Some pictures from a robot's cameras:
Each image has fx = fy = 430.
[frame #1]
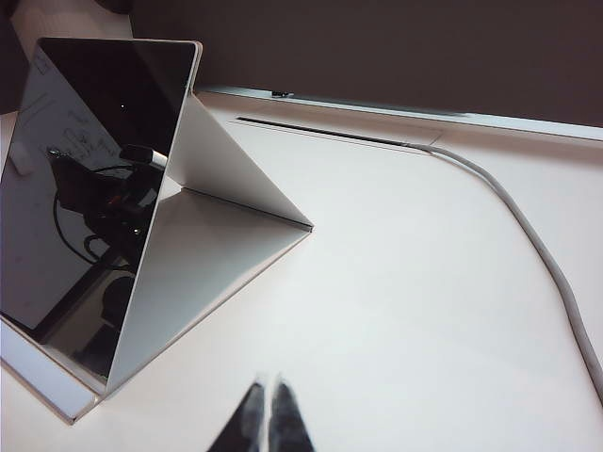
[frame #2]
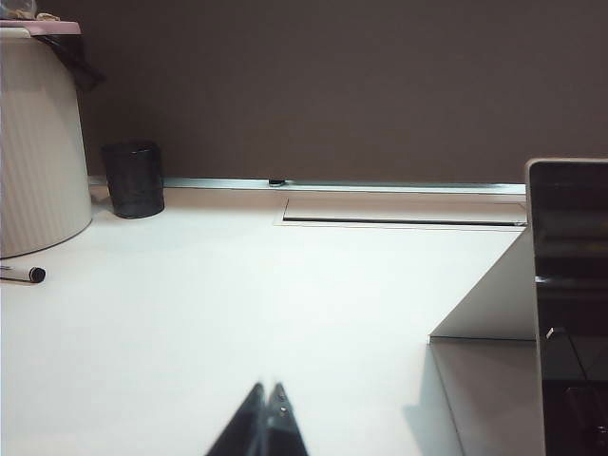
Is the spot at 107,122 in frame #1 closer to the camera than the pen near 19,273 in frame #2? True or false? true
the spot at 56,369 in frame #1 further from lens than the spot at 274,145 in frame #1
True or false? false
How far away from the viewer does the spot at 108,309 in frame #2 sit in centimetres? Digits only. 43.3
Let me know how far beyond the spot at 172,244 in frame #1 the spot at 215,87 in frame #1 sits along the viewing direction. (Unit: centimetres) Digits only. 55.4
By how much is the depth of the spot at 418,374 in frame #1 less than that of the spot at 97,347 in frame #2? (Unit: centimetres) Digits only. 10.1
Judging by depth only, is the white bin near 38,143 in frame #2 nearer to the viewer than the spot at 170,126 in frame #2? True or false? true
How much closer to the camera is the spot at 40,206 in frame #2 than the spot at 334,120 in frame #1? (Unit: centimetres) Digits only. 23.5
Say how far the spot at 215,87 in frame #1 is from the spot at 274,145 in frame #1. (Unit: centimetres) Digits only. 40.4
